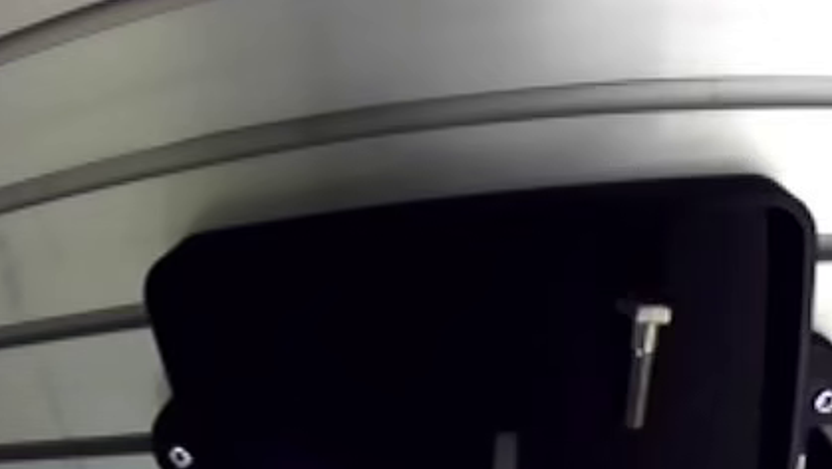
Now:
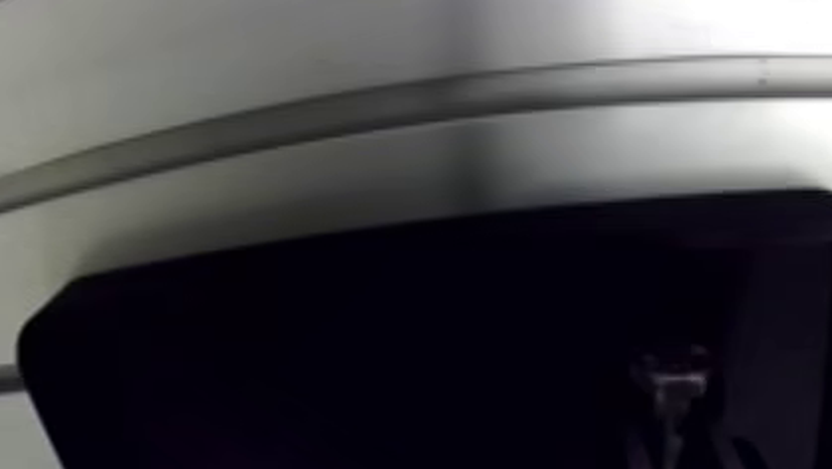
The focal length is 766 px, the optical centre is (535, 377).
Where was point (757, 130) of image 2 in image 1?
[708, 132]
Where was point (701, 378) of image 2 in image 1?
[667, 310]
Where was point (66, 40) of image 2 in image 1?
[197, 52]
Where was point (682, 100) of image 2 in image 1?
[653, 110]
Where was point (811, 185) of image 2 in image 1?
[749, 172]
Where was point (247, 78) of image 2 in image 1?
[339, 88]
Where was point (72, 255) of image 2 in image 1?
[187, 217]
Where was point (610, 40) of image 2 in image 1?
[602, 68]
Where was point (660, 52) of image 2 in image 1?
[637, 76]
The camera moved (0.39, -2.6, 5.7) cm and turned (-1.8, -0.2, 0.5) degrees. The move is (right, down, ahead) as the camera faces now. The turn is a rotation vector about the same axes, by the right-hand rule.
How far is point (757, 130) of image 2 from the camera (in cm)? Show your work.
Match in image 1: (708, 132)
Lens distortion: too large to triangulate
Estimated depth ≈ 14.8 cm
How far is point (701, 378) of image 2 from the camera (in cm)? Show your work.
Match in image 1: (667, 310)
Lens distortion: small
Without the rotation = (667, 310) rotated by (1.8, 0.2, -0.5) degrees = (669, 284)
Shift in y = 284 − 378 = -94 px
Pixels from centre = 284 − 377 = -93 px
Depth = (focal length × move down − pixels from centre × move ahead) ÷ shift = (766 × (-2.6) − (-93) × 5.7) ÷ (-94) = (-1991.6 − (-530.1)) ÷ (-94) = -1461.5 ÷ (-94) = 15.5 cm
